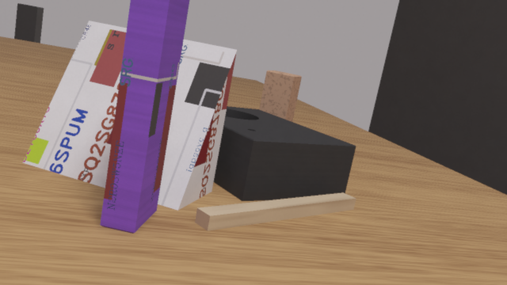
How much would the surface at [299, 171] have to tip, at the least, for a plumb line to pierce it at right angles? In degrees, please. 90
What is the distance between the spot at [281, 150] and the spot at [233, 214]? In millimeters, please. 54
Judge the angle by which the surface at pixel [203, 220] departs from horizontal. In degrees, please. 90
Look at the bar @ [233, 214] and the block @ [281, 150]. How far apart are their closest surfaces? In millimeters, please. 8
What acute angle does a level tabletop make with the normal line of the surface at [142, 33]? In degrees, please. 0
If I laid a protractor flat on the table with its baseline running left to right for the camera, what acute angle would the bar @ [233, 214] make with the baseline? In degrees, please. 42
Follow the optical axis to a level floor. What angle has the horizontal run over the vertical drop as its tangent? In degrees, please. 79
